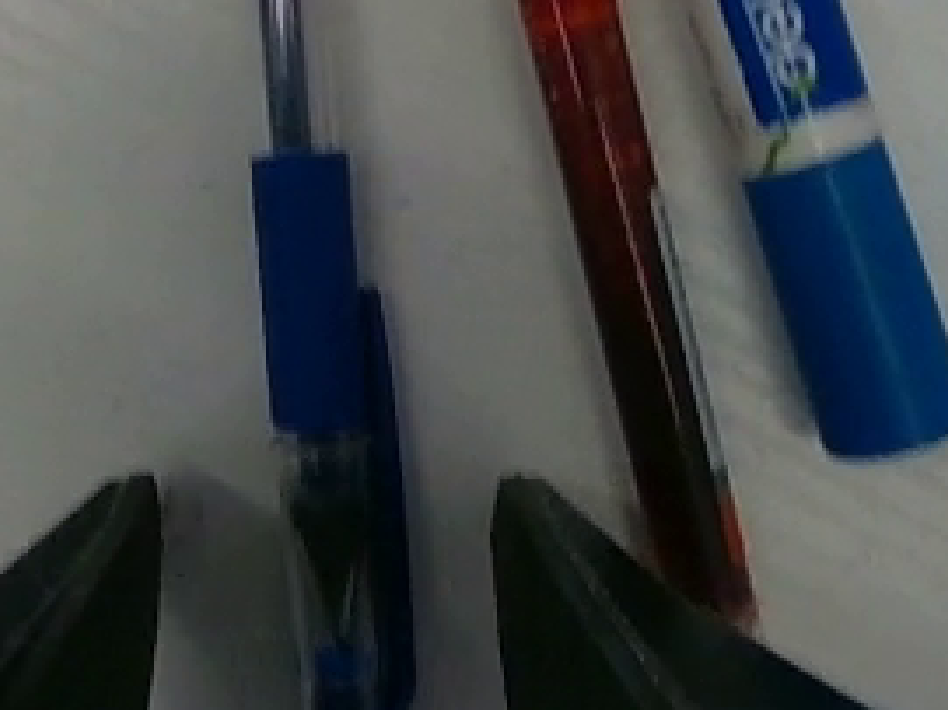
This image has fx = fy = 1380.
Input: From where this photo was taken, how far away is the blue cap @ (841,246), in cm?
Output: Around 13.7 cm.
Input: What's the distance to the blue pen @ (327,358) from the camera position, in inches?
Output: Around 5.7 in.
